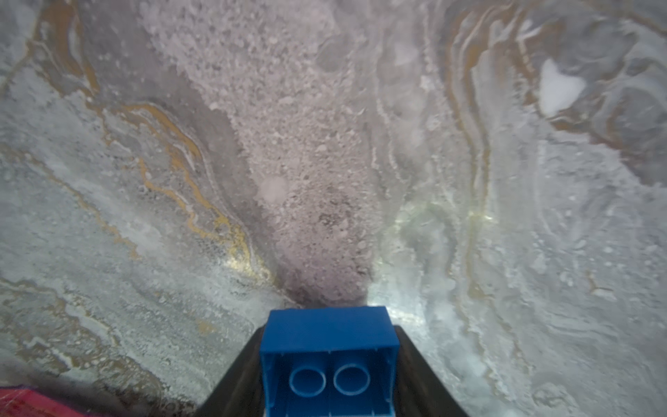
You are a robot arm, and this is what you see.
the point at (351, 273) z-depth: 11.4 centimeters
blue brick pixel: (329, 358)
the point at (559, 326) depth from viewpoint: 12.7 centimeters
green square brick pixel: No green square brick visible
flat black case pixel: No flat black case visible
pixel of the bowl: No bowl visible
